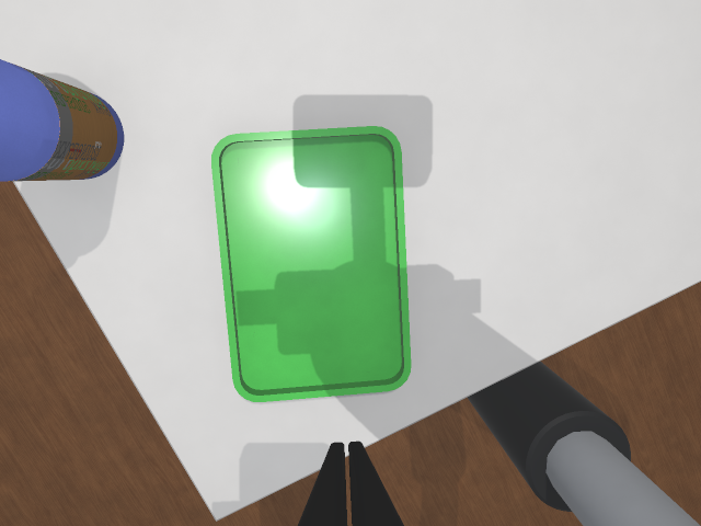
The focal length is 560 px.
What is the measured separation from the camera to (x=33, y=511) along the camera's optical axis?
110.4 cm

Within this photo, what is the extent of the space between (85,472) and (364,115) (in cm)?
100.6

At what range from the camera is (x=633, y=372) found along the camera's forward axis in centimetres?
114.9

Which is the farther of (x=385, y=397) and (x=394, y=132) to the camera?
(x=385, y=397)

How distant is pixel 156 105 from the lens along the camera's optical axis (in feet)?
1.354

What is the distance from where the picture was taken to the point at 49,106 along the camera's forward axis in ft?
0.979

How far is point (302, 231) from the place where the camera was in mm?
432

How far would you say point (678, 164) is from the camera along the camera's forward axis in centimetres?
44.8

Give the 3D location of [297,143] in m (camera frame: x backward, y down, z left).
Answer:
(-0.421, -0.090, 0.040)

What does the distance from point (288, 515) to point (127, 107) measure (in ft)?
3.176

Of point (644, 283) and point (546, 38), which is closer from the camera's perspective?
point (546, 38)

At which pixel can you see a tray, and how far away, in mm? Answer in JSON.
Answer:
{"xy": [313, 261], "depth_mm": 436}

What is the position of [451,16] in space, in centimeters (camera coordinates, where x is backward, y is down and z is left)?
(-41.8, -18.4, -7.6)

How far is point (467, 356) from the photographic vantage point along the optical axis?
461 millimetres

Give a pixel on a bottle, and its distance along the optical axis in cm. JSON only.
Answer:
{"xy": [54, 129], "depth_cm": 30.2}

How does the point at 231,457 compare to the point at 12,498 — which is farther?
the point at 12,498

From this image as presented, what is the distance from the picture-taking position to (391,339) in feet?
1.478

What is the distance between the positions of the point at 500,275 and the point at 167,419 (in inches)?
11.52

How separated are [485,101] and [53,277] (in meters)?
0.906
